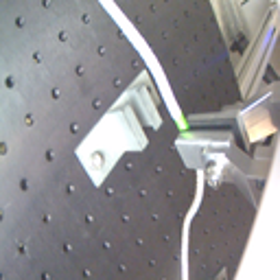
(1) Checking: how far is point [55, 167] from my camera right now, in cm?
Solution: 16.2 cm
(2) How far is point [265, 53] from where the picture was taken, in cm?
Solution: 43.7 cm
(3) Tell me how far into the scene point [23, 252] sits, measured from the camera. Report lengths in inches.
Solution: 5.9 in
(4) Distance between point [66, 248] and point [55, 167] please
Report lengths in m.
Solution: 0.049 m
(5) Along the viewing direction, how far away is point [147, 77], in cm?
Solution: 21.1 cm
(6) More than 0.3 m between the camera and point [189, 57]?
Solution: no
